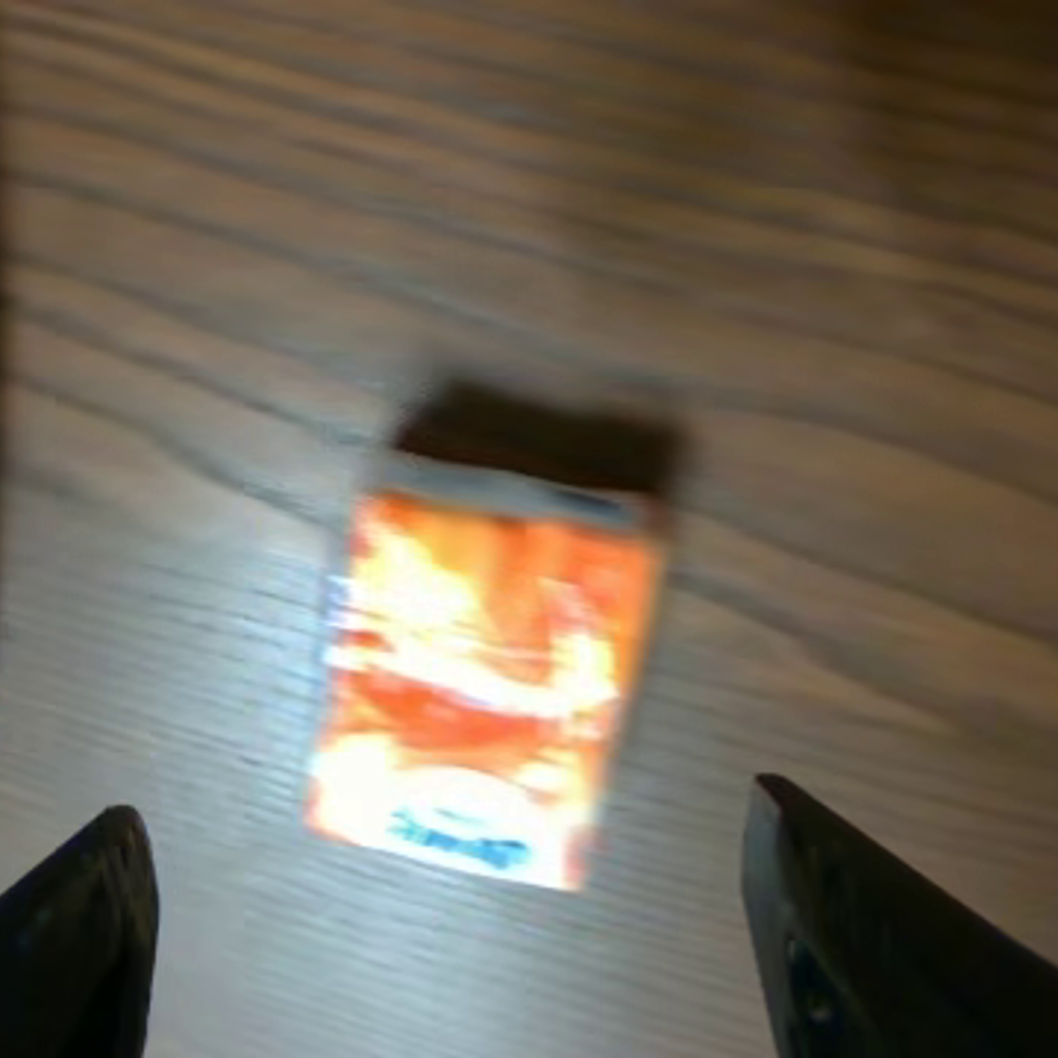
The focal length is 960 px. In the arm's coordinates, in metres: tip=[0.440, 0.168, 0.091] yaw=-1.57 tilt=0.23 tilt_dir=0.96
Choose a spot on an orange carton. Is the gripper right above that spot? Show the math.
Orange carton: pixel (495, 603)
Where the gripper would land: (502, 615)
Error right in the image ≈ -0.001 m
Error up in the image ≈ 0.002 m
Image right, in the arm's axes = (cos(yaw), sin(yaw)) = (cos(-1.57), sin(-1.57)) = (0.001, -1.000)
Image up, in the arm's axes = (-sin(yaw), cos(yaw)) = (1.000, 0.001)
Move = error right × image right + error up × image up = -0.001 × (0.001, -1.000) + 0.002 × (1.000, 0.001) = (0.002, 0.001) m
Goal = tip + move = (0.440, 0.168) + (0.002, 0.001) = (0.442, 0.169) m
Length of the move = √(0.002² + 0.001²) = 0.002 m
Lined up (within 0.02 m)? 0.002 < 0.02, so yes
